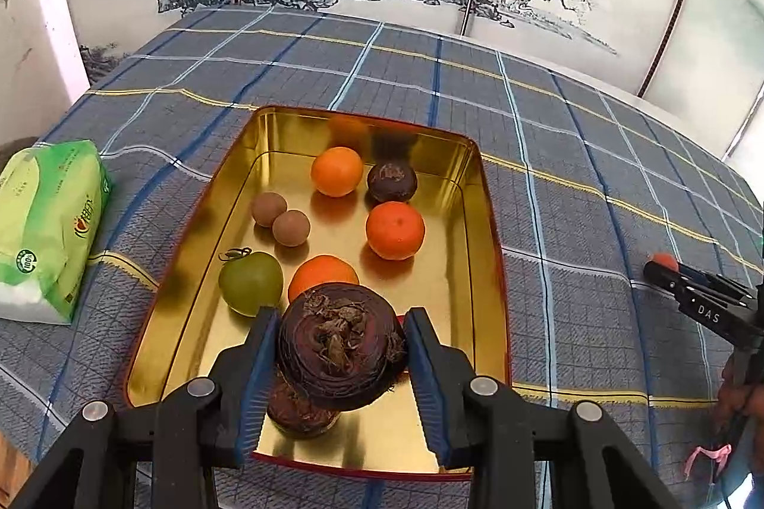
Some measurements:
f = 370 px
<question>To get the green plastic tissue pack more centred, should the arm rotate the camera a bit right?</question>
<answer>No.</answer>
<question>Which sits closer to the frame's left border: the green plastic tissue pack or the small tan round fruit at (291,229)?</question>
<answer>The green plastic tissue pack.</answer>
